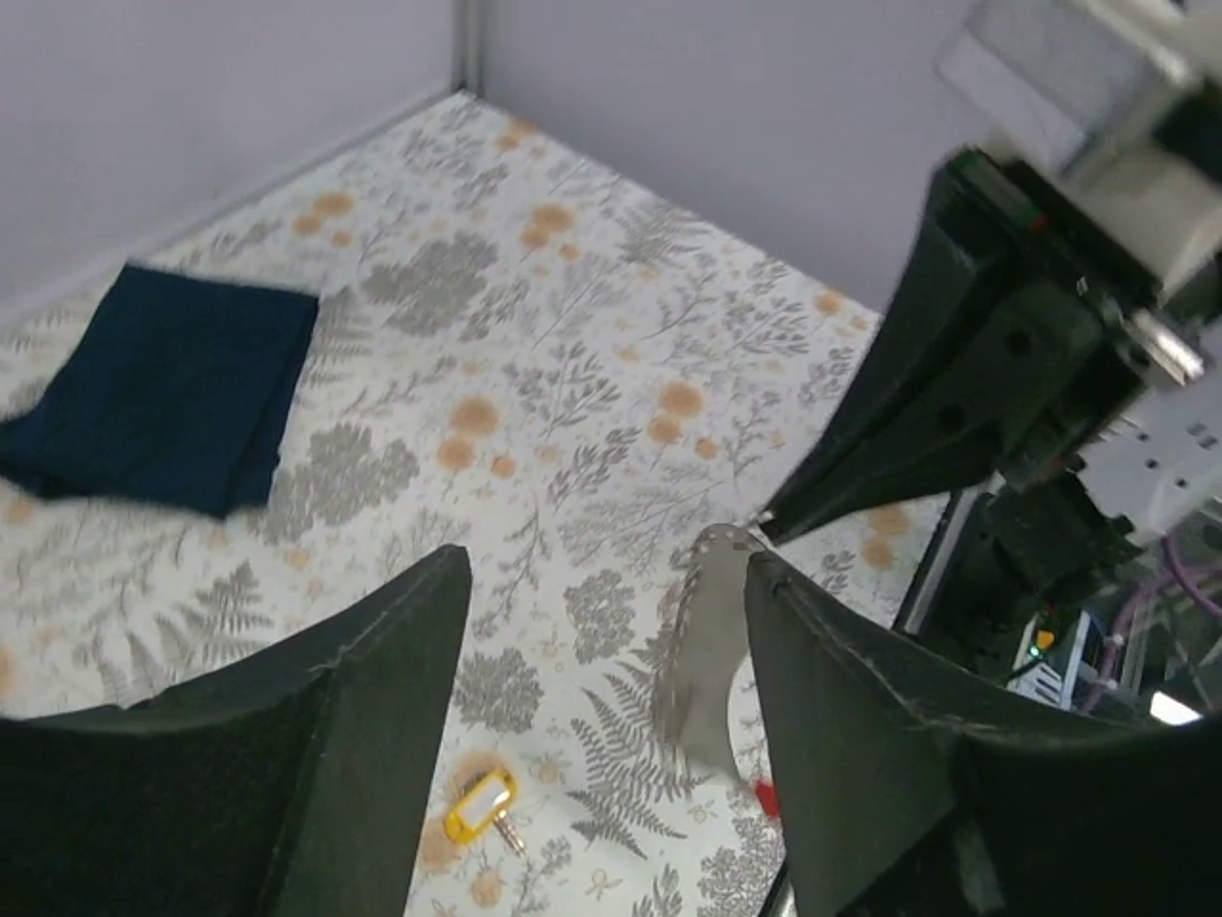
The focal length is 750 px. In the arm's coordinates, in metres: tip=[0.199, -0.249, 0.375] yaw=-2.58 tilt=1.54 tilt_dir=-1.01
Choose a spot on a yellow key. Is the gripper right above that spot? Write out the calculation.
Yellow key: pixel (485, 803)
Where the gripper would land: (507, 875)
Offset right in the picture: about -0.016 m
Offset up in the picture: about 0.037 m
Picture right, in the arm's axes = (cos(yaw), sin(yaw)) = (cos(-2.58), sin(-2.58)) = (-0.846, -0.533)
Picture up, in the arm's axes = (-sin(yaw), cos(yaw)) = (0.533, -0.846)
Move = offset right * picture right + offset up * picture up = -0.016 * (-0.846, -0.533) + 0.037 * (0.533, -0.846) = (0.033, -0.023) m
Goal = tip + move = (0.199, -0.249) + (0.033, -0.023) = (0.232, -0.272) m
Length of the move = sqrt(0.033^2 + (-0.023)^2) = 0.040 m
Lined up (within 0.02 m)? 0.040 >= 0.02, so no
